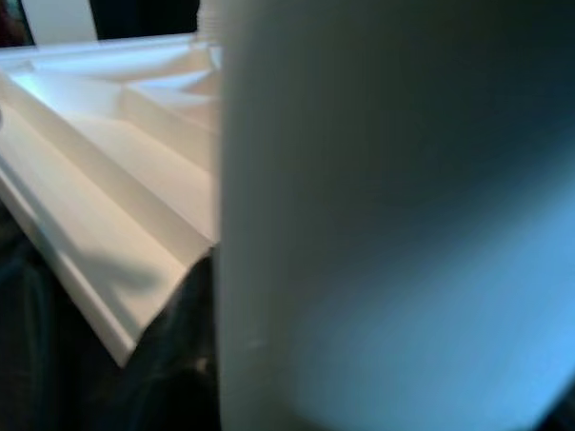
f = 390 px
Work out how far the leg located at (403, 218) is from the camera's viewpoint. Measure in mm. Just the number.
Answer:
54
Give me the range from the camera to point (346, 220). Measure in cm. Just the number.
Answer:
5.6
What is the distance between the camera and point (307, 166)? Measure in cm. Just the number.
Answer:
5.4
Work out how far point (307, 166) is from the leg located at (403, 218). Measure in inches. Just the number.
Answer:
0.6
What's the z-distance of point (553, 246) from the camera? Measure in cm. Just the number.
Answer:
5.4
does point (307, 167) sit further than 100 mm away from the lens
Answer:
no
